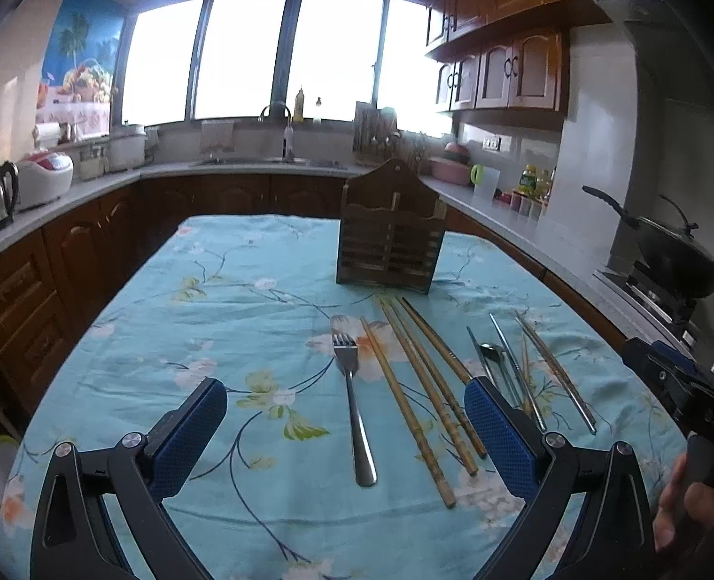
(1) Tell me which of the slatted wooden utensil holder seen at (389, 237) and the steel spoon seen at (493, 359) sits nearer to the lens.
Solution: the steel spoon
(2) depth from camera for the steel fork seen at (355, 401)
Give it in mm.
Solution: approx. 234 millimeters
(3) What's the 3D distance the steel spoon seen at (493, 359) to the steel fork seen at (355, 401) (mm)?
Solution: approx. 178 millimeters
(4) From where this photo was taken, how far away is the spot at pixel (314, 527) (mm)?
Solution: approx. 133 millimeters
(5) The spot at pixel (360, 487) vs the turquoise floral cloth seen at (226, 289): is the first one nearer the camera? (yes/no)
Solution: yes
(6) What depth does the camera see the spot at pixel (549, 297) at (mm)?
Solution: approx. 489 millimeters
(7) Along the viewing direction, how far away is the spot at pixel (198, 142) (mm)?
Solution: approx. 1508 millimeters
